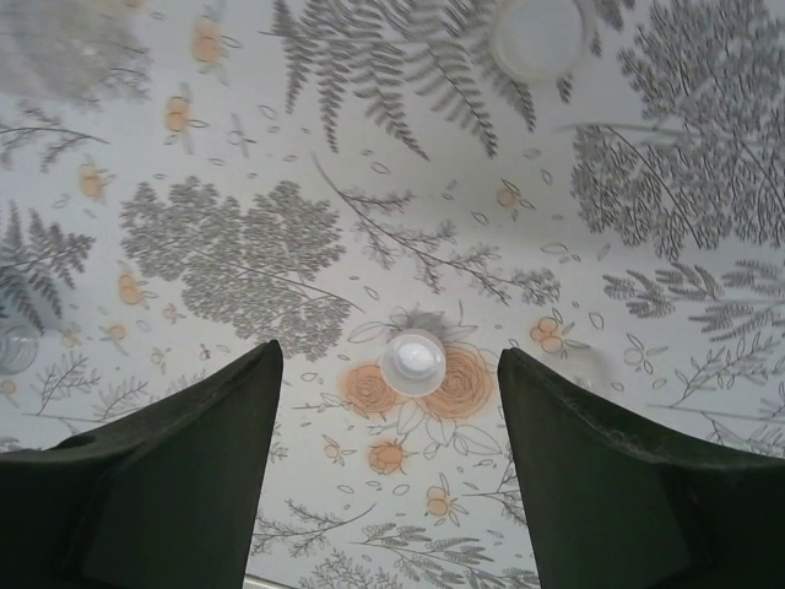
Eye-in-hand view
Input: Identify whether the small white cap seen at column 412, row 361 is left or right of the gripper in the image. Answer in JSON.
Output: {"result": "right"}
